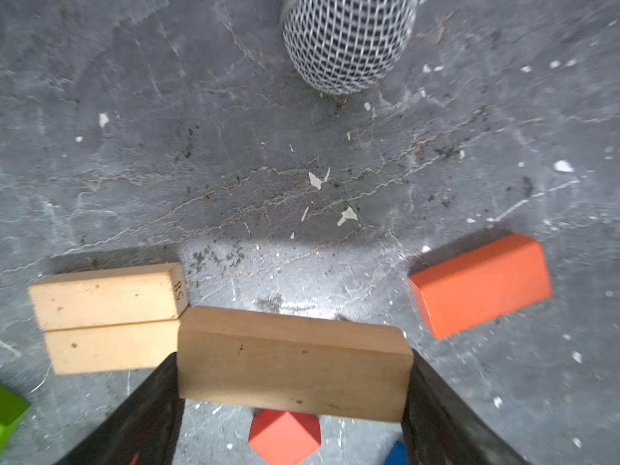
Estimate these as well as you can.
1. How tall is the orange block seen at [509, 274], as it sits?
Approx. 0.015 m
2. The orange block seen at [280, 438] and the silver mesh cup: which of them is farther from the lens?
The orange block
